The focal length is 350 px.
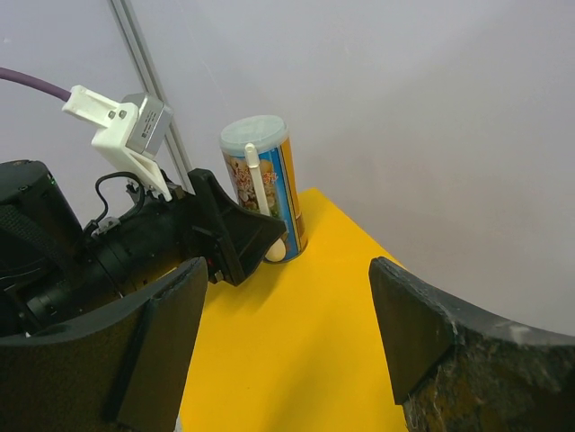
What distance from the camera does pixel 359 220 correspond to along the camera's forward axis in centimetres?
67.8

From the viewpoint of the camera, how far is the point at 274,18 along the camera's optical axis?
1.739ft

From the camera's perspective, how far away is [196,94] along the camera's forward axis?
72.7 cm

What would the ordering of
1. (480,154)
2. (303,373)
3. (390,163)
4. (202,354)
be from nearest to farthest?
(303,373)
(202,354)
(480,154)
(390,163)

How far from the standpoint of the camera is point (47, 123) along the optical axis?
646 millimetres

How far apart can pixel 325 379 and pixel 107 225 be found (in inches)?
7.77

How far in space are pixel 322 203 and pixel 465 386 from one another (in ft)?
1.279

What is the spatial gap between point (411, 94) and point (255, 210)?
299 millimetres

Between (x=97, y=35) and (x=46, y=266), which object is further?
(x=97, y=35)

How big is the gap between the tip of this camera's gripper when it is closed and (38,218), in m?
0.147

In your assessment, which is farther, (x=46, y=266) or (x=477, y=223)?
(x=477, y=223)

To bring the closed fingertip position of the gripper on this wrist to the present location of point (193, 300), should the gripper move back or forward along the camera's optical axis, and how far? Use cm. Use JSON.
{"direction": "back", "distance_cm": 2.1}

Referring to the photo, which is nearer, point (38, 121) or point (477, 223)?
point (477, 223)

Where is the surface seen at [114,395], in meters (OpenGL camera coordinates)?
(-0.036, -0.036, -0.072)

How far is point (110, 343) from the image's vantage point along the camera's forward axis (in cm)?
7.0

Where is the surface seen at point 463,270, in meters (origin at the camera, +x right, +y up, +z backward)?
(0.302, -0.088, -0.611)

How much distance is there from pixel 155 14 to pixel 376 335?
0.689 meters

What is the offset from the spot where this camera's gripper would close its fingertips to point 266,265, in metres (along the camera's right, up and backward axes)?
(-0.026, -0.030, -0.234)

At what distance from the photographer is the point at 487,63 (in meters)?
0.412

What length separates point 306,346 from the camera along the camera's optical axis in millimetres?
297

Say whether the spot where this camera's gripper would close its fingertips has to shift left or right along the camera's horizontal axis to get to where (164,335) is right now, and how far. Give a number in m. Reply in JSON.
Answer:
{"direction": "left", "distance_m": 0.035}

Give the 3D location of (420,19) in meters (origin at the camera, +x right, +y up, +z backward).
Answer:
(0.158, 0.245, -0.425)

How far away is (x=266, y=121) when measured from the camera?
0.330 meters

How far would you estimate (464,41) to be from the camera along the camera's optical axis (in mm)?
412

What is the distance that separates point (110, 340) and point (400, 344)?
0.276 feet

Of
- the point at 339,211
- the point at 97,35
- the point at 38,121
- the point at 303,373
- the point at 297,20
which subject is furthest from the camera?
the point at 97,35

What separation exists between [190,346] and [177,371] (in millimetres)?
14
